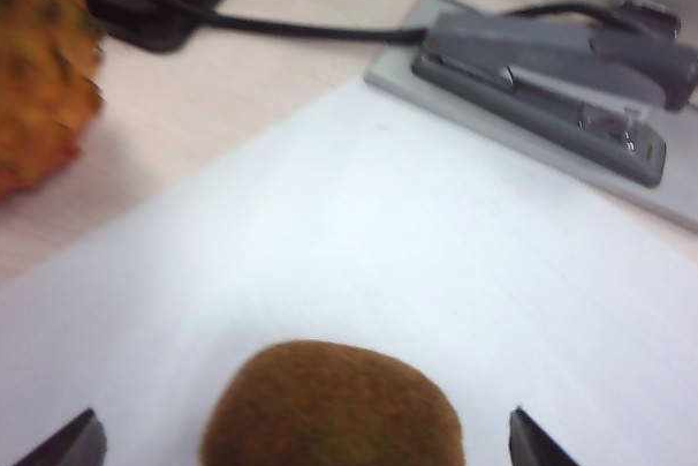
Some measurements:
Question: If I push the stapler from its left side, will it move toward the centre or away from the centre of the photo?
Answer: away from the centre

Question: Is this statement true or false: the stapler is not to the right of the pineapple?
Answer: false

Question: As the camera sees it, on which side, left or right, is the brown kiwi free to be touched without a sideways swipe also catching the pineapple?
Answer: right

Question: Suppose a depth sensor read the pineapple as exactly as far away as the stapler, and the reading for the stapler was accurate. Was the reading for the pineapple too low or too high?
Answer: too high

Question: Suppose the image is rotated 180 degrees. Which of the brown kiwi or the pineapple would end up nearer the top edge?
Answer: the brown kiwi

